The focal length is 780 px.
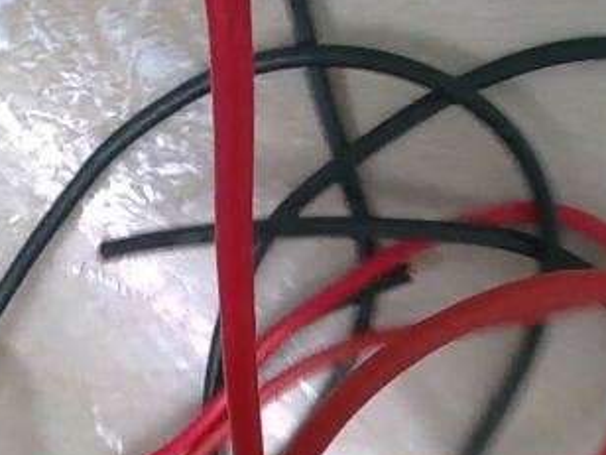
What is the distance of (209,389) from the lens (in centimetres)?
13.4

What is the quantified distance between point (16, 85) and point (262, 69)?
42 mm

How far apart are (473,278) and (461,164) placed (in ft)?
0.061

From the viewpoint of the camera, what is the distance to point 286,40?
0.391 ft

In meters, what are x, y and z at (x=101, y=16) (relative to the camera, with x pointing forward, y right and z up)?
(0.121, -0.032, 0.033)

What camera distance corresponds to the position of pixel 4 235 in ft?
0.438

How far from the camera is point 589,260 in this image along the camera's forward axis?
122 millimetres

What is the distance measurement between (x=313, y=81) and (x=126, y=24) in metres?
0.031

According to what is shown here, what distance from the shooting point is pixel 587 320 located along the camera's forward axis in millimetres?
125

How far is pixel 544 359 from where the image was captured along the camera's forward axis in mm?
127

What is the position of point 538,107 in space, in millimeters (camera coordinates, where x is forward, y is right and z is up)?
(117, 34, 17)

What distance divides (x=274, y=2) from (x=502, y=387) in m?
0.071

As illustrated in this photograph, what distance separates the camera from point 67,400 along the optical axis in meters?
0.141

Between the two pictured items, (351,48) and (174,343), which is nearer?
(351,48)

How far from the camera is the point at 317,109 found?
0.120m
